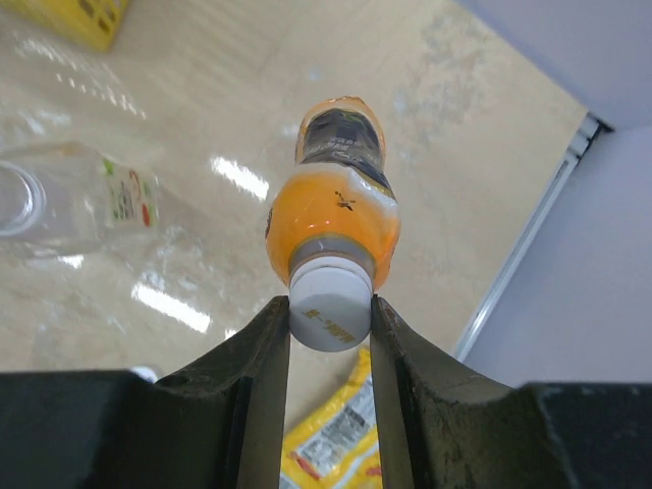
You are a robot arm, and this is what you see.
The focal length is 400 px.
viewer distance to the orange bottle @ (331,199) = 6.0 inches
viewer distance to the point at (280,218) = 6.2 inches
viewer distance to the point at (119,44) = 16.6 inches
viewer distance to the point at (61,381) = 1.4 inches
viewer distance to the point at (417,101) = 19.6 inches
viewer distance to the point at (192,325) = 18.4 inches
the point at (373,323) camera range = 5.3 inches
3D distance between the orange bottle @ (331,199) and the point at (434,263) = 15.6 inches
